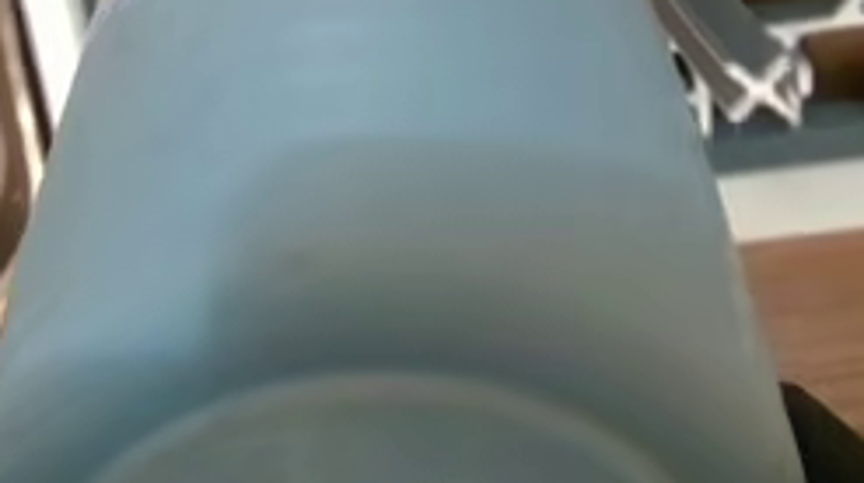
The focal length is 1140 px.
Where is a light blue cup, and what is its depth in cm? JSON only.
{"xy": [376, 152], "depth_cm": 7.4}
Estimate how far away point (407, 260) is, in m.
0.067
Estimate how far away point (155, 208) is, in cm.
7.5
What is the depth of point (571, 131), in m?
0.080
